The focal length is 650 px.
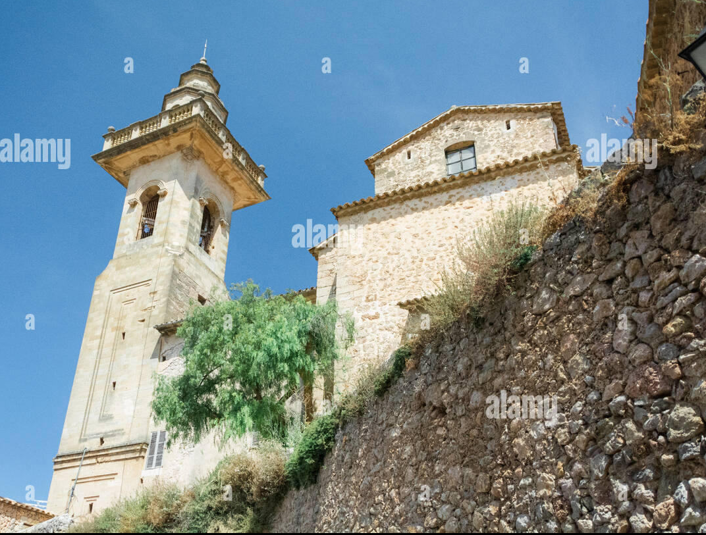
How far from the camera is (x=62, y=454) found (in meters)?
22.6

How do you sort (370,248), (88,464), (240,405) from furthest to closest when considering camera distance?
(88,464) → (370,248) → (240,405)

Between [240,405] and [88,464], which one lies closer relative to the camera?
[240,405]

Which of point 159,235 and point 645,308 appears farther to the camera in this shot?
point 159,235

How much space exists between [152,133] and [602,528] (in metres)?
26.9

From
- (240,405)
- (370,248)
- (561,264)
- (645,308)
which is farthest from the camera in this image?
(370,248)

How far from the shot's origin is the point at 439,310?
7844mm

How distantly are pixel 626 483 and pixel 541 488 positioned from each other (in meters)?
0.93

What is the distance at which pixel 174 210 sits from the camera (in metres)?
27.0

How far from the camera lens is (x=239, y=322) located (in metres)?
16.1

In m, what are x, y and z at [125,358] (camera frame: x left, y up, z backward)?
(8.39, -3.38, -23.78)

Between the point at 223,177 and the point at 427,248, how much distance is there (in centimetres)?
1632

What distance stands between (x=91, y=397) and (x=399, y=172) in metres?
13.9

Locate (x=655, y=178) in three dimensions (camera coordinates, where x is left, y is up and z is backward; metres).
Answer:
(-2.35, 0.69, -5.17)

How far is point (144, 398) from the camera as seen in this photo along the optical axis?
73.7ft

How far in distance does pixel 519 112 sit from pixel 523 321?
13693mm

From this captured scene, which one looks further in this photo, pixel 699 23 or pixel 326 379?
pixel 326 379

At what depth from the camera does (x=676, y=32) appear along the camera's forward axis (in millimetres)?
7890

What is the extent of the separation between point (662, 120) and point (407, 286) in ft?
36.4

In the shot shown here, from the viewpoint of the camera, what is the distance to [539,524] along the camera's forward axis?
5.37m

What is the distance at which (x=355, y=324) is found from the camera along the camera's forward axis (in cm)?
1623

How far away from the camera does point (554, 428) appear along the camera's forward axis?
18.0ft

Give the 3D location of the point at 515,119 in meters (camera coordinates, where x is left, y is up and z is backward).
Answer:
(-4.61, 4.20, -18.73)
